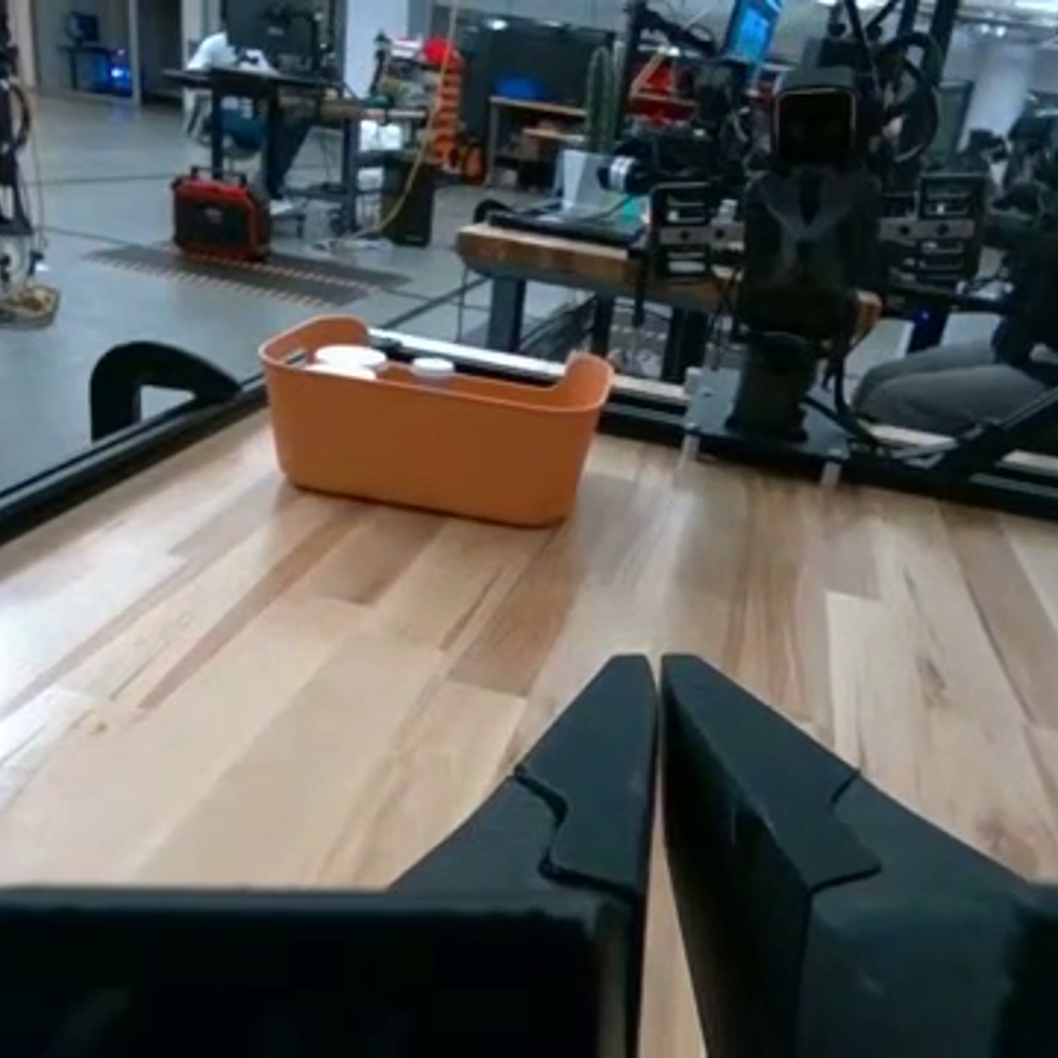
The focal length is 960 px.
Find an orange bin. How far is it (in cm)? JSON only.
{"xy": [468, 445], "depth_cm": 53.3}
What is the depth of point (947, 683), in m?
0.465
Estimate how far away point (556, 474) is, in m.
0.544
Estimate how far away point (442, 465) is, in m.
0.542
